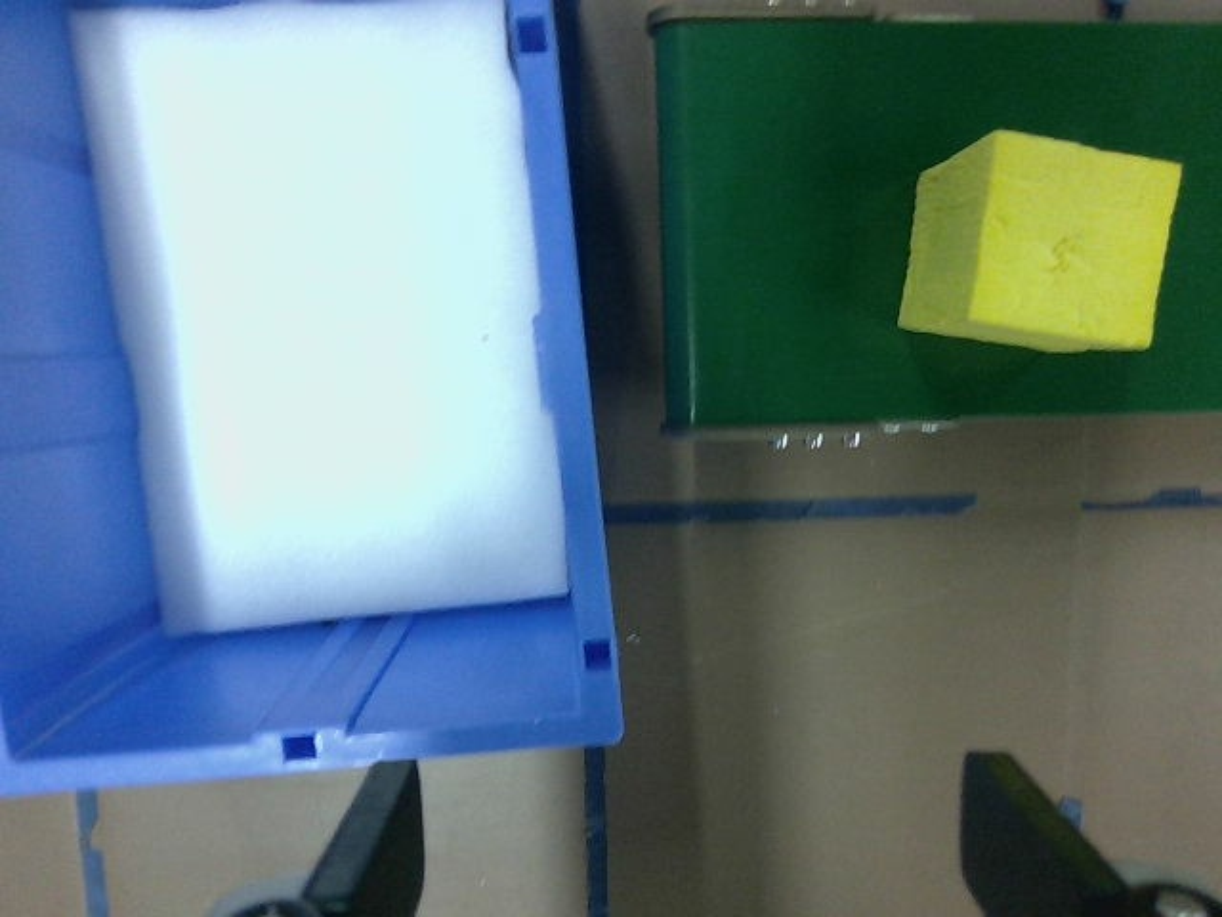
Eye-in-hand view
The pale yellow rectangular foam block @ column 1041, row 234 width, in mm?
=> Something like 81mm.
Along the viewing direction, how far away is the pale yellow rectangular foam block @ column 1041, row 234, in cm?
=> That's 27.7cm.
